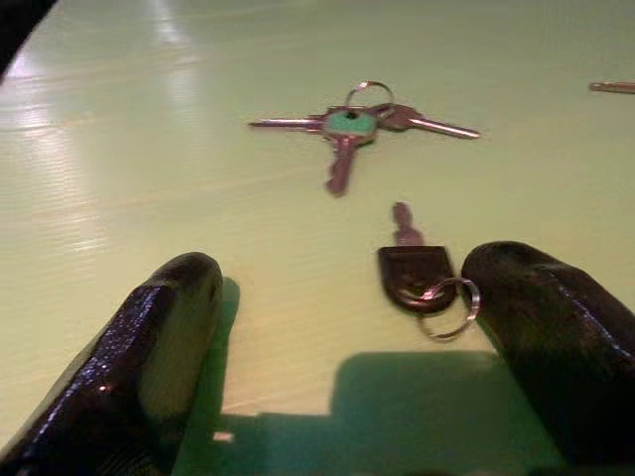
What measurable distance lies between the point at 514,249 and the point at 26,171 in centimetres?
18.1

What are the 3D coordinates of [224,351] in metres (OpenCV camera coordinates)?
(-0.024, 0.030, 0.103)

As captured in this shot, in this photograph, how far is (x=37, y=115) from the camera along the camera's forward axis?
194 millimetres

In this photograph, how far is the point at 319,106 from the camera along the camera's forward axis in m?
0.186

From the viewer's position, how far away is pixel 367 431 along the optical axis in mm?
90

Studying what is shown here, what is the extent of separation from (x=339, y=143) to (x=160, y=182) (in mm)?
72

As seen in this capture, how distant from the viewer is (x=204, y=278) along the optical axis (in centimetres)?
9.4

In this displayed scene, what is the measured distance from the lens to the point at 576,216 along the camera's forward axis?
0.130 m

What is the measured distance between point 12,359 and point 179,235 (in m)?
0.054

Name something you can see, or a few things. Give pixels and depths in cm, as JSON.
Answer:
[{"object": "black-headed key", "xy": [416, 271], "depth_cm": 11.3}, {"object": "keys", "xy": [362, 123], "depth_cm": 17.1}]

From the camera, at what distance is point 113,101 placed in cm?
20.1

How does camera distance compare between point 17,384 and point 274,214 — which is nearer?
point 17,384

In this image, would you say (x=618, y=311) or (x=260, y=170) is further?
(x=260, y=170)

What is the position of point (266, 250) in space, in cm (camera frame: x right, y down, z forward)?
(-1.6, 0.4, 12.6)

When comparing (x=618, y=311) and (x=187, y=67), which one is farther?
(x=187, y=67)

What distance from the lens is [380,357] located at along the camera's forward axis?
101mm

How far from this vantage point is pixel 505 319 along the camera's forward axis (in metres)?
0.089

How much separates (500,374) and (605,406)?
35 mm
